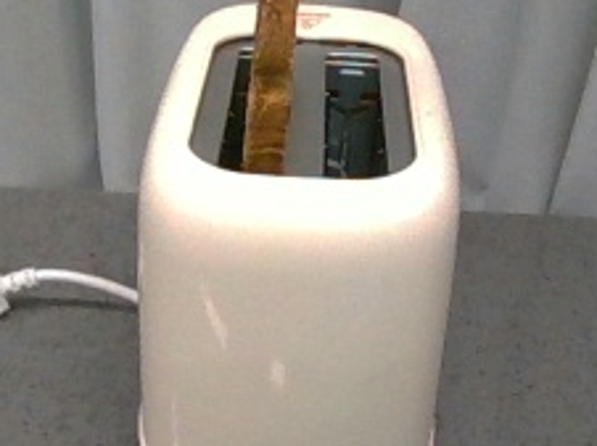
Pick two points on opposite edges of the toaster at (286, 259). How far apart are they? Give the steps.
Actual size ~ 12.3 cm
Edges: (138, 259), (453, 259)
Apparent size = 453 - 138 = 315 px
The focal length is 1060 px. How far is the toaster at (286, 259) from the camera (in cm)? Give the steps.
Depth = focal length * actual size / apparent size = 1060 * 12.3 / 315 = 41.4 cm
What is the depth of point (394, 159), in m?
0.42
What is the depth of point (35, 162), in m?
0.72
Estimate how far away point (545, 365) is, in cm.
58.4
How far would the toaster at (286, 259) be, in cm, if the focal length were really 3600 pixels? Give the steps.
Depth = focal length * actual size / apparent size = 3600 * 12.3 / 315 = 140.6 cm
